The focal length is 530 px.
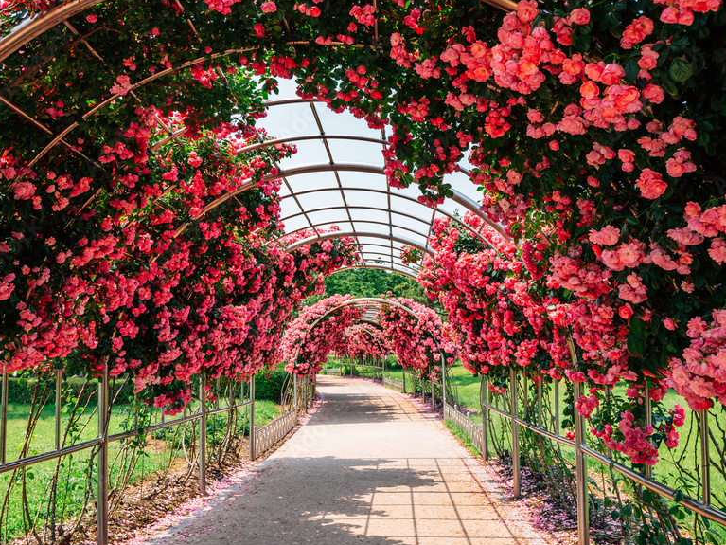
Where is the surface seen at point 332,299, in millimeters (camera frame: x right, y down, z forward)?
(-867, 810, 15568)

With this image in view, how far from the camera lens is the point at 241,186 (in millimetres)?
5736

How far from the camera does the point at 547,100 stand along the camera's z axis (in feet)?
7.00

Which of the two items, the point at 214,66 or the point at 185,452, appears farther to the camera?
the point at 185,452

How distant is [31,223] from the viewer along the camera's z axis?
3153 mm

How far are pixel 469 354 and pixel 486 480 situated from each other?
5.56 feet

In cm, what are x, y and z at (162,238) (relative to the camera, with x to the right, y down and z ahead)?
(-179, -30, 484)

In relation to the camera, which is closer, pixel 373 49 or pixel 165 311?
pixel 373 49

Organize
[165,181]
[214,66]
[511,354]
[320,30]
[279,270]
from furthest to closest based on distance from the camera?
[279,270] > [511,354] > [165,181] > [214,66] > [320,30]

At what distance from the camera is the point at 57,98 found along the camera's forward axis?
3285 mm

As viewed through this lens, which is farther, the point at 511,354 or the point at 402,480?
the point at 402,480

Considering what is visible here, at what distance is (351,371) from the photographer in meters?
41.0

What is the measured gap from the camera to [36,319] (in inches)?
122

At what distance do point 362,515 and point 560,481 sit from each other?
2.11 metres

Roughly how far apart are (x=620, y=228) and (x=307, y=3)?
1804 millimetres

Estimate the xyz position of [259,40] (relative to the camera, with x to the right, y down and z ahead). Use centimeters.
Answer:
(-55, -125, 291)

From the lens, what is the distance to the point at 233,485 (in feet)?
23.7

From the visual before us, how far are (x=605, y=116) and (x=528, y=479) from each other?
19.6 feet

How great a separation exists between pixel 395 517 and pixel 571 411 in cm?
238

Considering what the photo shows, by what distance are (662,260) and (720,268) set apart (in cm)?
17

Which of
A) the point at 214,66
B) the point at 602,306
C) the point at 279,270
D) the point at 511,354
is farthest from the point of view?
the point at 279,270

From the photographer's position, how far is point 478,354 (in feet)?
21.6

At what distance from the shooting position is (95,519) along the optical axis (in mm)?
5099
